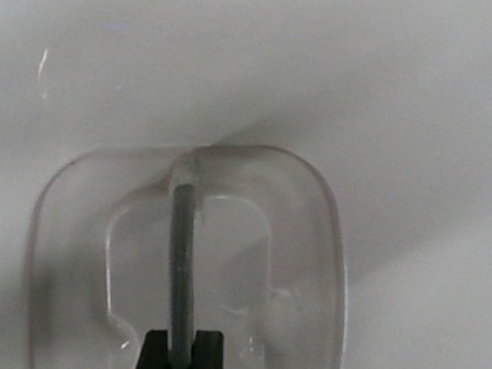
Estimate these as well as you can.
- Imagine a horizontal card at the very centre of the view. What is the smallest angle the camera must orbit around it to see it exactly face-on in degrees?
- 24°
